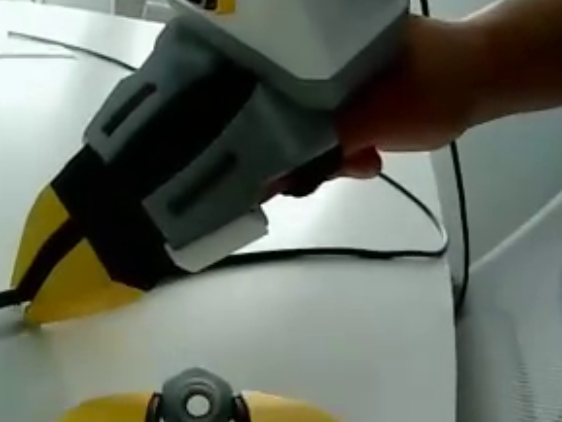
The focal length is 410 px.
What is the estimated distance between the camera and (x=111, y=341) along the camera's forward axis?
0.153 metres

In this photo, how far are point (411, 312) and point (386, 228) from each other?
0.493ft

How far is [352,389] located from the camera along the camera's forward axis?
0.195m

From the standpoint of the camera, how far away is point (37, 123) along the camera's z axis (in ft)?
0.954

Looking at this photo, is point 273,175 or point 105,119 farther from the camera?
point 105,119

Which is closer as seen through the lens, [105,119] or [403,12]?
[403,12]

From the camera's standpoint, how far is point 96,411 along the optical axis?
0.086m

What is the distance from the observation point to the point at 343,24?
0.096 m

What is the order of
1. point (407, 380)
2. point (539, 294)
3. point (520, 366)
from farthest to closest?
point (539, 294) > point (520, 366) > point (407, 380)

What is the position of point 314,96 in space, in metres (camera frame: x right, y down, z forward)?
(0.010, -0.033, 0.116)

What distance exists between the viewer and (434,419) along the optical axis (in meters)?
0.200

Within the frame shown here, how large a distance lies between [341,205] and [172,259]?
31.6 cm

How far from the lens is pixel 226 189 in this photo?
128mm

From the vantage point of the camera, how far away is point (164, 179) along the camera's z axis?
0.442 feet

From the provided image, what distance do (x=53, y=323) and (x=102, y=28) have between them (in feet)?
3.211

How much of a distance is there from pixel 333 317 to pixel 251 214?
0.140 metres

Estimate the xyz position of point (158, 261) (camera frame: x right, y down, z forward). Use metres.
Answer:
(-0.040, 0.017, 0.131)

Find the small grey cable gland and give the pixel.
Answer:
(193,401)
